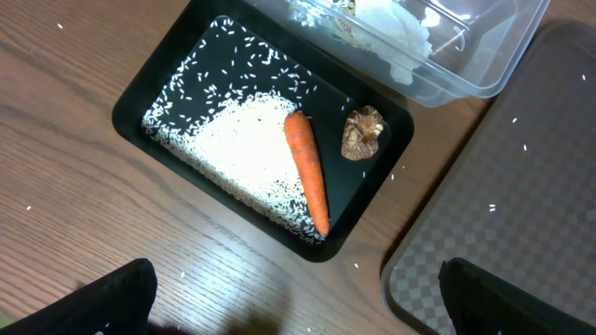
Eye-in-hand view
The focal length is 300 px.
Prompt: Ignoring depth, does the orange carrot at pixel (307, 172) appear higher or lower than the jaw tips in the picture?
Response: higher

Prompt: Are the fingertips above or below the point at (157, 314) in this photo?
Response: above

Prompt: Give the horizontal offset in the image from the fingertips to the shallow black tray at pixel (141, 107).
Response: left: 17.8 cm

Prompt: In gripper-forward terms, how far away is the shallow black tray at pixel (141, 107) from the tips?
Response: approximately 26.1 cm

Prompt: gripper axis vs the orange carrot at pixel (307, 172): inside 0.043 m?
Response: nope

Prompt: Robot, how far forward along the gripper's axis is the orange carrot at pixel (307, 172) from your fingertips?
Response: approximately 22.1 cm

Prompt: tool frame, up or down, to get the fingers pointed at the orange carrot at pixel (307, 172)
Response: down

